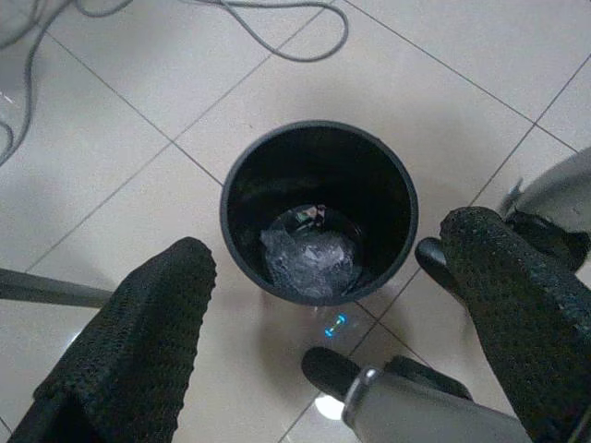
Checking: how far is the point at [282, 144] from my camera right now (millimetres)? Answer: 516 mm or so.
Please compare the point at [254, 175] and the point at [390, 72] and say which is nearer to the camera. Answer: The point at [254, 175] is in front.
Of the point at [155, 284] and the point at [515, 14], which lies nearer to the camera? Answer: The point at [155, 284] is closer to the camera.
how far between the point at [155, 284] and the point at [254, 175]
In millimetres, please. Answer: approx 466 mm
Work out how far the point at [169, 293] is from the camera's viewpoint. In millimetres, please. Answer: 74 mm from the camera.
